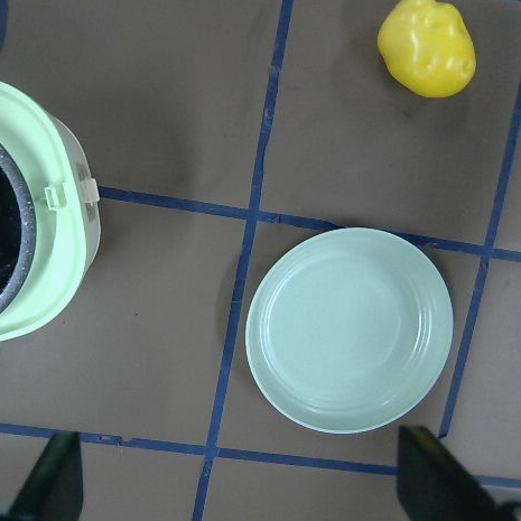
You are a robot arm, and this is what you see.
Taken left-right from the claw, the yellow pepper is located 183 mm to the right.
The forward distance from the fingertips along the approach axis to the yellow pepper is 298 mm.
